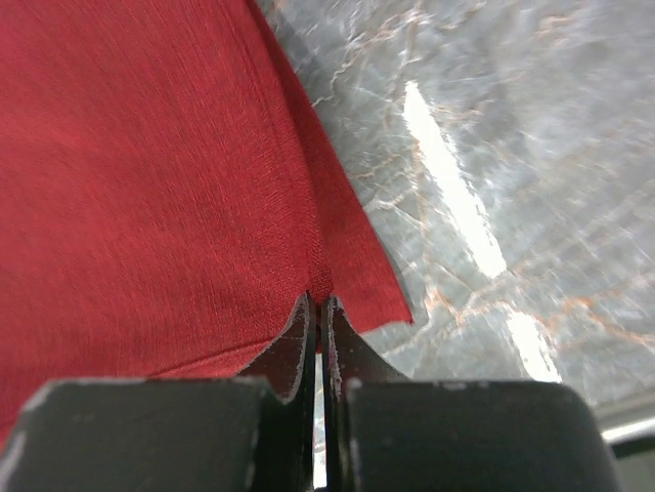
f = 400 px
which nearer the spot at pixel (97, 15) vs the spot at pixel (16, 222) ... spot at pixel (97, 15)
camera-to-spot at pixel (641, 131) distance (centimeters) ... 17.3
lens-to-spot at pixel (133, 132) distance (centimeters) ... 18.6
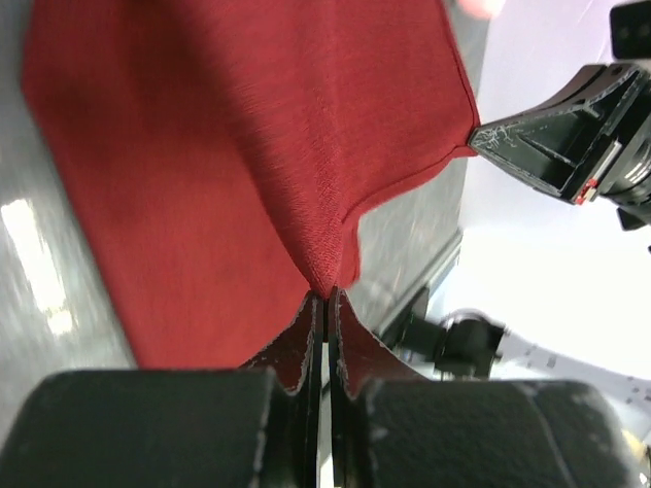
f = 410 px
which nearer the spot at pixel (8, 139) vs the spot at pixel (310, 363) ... spot at pixel (310, 363)
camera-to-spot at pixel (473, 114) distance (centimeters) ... 28.9
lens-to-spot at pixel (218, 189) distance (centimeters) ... 24.3
